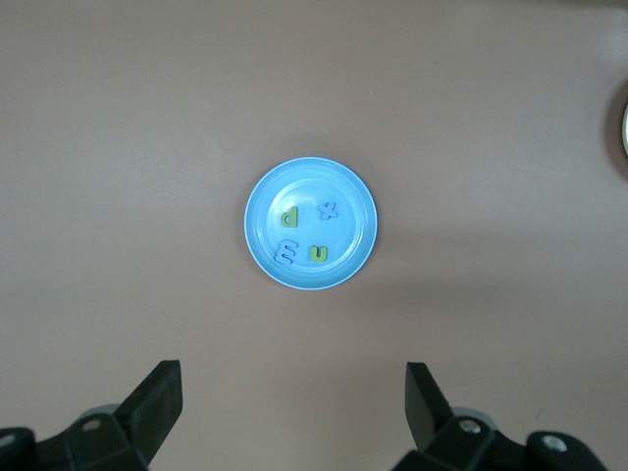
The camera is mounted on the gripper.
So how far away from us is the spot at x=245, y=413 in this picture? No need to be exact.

roughly 25 inches

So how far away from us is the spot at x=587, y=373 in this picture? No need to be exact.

roughly 25 inches

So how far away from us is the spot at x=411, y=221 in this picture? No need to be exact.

roughly 24 inches

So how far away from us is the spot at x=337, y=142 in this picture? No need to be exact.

roughly 23 inches

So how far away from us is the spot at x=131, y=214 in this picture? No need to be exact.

roughly 23 inches

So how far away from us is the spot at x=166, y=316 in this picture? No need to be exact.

roughly 24 inches

